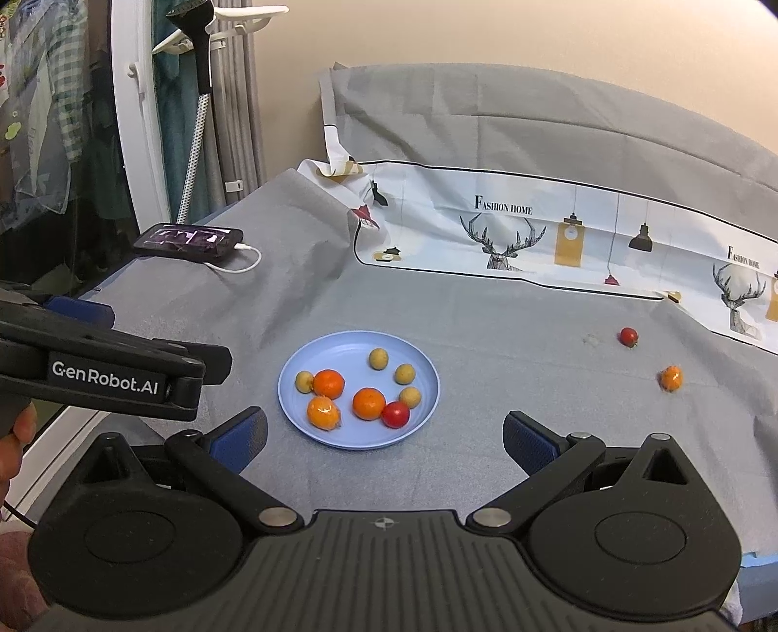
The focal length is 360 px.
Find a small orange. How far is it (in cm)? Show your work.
Position in the image: (322, 411)
Edges: (307, 413), (340, 413)
Size in pixels = 340 - 307 = 33 px
Actual size ~ 3.8 cm
Distance from the camera = focal length * actual size / size in pixels = 360 * 3.8 / 33 = 41.5 cm
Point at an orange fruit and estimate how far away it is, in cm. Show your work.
Position in the image: (368, 402)
Edges: (352, 404), (385, 404)
Size in pixels = 385 - 352 = 33 px
Actual size ~ 3.8 cm
Distance from the camera = focal length * actual size / size in pixels = 360 * 3.8 / 33 = 41.5 cm
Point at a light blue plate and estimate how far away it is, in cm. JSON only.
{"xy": [344, 352], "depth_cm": 50.6}
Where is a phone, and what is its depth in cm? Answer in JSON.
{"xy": [201, 244], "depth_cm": 42.8}
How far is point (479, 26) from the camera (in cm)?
65.3
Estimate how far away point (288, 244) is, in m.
0.536
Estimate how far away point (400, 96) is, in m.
0.691
